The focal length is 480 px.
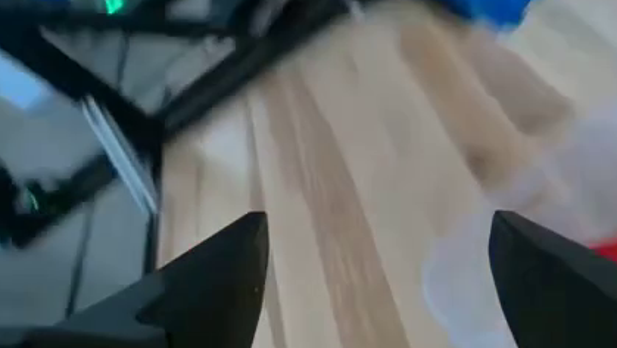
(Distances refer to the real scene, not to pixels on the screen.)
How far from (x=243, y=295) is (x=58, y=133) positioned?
11.683 feet

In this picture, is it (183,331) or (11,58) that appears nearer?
(183,331)

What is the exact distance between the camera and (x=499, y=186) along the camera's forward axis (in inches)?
12.52

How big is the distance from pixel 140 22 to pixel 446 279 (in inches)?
16.43

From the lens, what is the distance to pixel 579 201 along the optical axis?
0.919 feet

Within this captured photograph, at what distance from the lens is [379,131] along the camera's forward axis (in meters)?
0.415

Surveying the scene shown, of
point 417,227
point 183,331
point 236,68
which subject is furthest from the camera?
point 236,68

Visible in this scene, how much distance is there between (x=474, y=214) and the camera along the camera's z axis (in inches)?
12.57

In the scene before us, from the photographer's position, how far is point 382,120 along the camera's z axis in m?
0.420

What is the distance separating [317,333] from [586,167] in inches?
8.38

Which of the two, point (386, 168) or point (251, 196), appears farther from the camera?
point (251, 196)

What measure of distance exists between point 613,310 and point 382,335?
0.265 metres

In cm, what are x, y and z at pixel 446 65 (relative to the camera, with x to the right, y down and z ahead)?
(12.2, -9.5, 40.7)

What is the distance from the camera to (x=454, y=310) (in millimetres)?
294

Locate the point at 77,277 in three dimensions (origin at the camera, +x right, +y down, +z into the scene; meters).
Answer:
(-1.059, 0.475, 2.272)

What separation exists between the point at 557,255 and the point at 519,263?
0.012 m

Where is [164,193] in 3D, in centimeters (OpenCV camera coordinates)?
(-17.0, 2.3, 57.7)

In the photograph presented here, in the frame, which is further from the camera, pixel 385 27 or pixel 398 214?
pixel 385 27

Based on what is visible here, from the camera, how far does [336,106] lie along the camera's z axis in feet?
1.539

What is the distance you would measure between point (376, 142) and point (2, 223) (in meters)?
0.551

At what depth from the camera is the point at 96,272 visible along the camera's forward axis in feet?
7.223

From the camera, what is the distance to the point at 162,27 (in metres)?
0.529

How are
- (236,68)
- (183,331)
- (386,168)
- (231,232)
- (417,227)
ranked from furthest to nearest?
(236,68)
(386,168)
(417,227)
(231,232)
(183,331)
